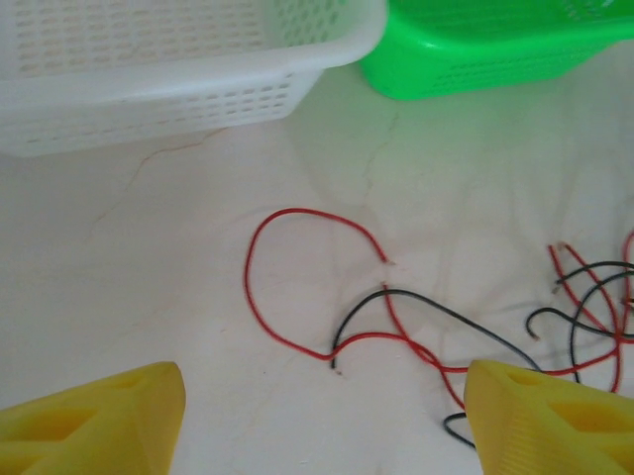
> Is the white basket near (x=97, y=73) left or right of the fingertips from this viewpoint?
Left.
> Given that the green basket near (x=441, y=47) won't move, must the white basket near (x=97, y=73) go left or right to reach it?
Right.
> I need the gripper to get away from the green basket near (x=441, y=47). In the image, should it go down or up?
Down.
